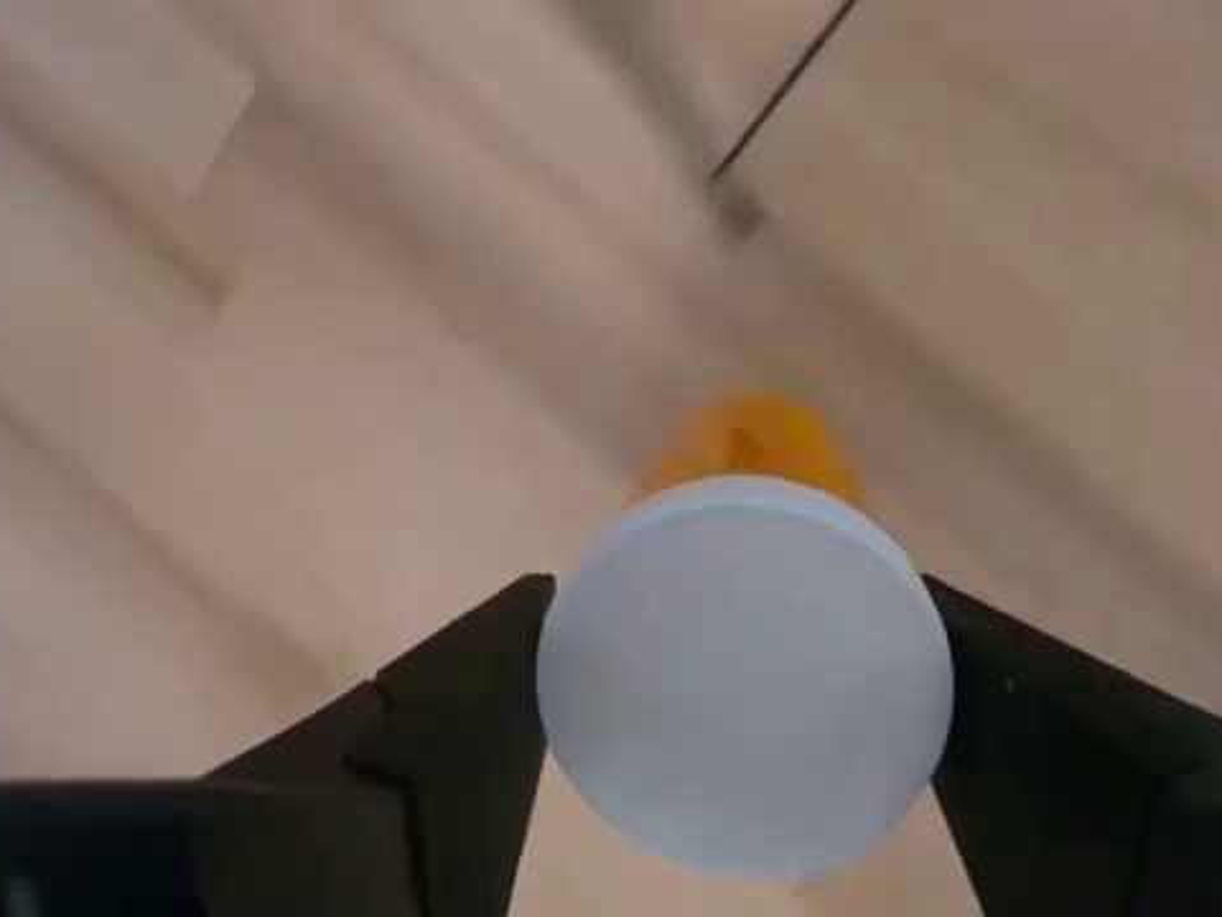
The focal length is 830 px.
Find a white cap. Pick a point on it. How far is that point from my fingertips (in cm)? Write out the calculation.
Where the fingertips would meet: pixel (738, 606), depth ≈ 10.9 cm
White cap: pixel (744, 650), depth ≈ 8.6 cm
Ahead = object depth - fingertip depth = 8.6 - 10.9 = -2.3 cm
Right of the fingertips ≈ -0.2 cm
Down from the fingertips ≈ 0.1 cm
Distance = sqrt(ahead^2 + right^2 + down^2) = sqrt((-2.3)^2 + (-0.2)^2 + 0.1^2) = 2.3 cm
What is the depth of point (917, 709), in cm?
8.6
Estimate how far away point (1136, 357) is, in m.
0.169
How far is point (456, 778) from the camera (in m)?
0.068
